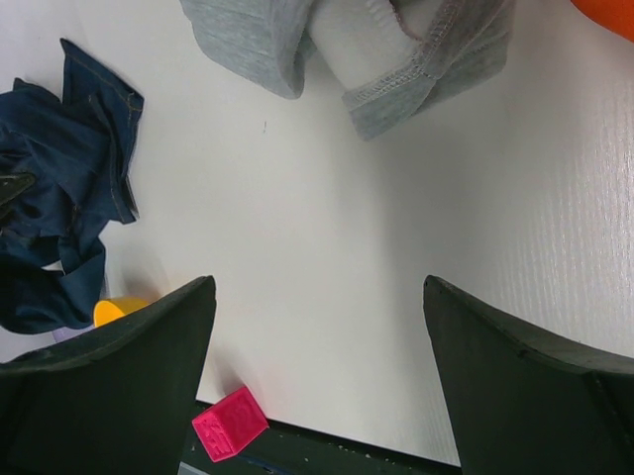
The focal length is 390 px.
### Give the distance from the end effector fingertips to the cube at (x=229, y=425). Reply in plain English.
The gap between the jaw tips and the cube at (x=229, y=425) is about 354 mm.

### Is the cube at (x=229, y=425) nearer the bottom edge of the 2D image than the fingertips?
Yes.

